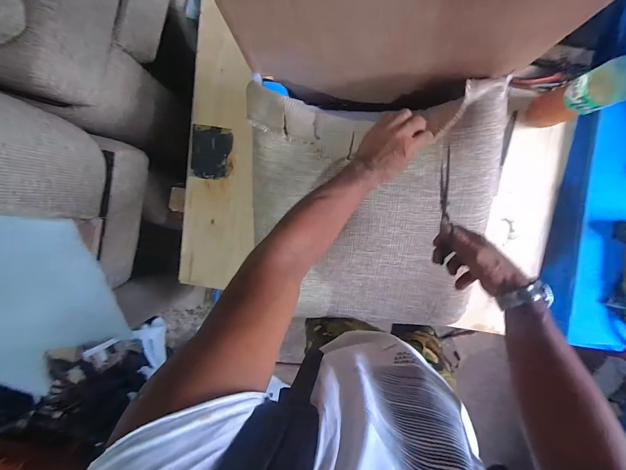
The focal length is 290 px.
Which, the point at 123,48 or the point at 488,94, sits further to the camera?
the point at 123,48

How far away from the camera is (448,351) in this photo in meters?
1.269

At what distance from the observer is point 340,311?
0.686m

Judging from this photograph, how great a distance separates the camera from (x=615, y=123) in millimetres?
647

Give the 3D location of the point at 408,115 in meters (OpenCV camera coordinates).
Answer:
(0.154, -0.192, 0.461)

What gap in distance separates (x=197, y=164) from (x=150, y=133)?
0.179 metres

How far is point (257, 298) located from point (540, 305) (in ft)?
1.141

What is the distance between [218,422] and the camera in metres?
0.184

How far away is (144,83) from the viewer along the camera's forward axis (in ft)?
2.369

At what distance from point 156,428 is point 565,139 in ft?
3.120

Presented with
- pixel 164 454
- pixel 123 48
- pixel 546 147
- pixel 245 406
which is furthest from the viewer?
pixel 546 147

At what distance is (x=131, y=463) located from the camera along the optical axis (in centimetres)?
16.2

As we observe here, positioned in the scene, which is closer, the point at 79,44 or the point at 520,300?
the point at 520,300

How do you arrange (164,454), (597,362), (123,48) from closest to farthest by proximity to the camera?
(164,454), (123,48), (597,362)

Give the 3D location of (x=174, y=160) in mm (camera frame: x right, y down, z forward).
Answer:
(-434, -232, 901)

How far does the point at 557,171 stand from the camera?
0.707 meters

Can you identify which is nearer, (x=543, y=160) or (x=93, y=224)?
(x=93, y=224)

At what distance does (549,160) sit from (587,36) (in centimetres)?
28.5

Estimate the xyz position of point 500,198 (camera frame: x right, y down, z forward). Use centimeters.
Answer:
(48.1, -9.3, 73.7)

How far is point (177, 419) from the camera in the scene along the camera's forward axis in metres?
0.178

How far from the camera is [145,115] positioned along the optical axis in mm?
764

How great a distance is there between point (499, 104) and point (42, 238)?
90.1 cm

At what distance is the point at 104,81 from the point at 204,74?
0.217 metres
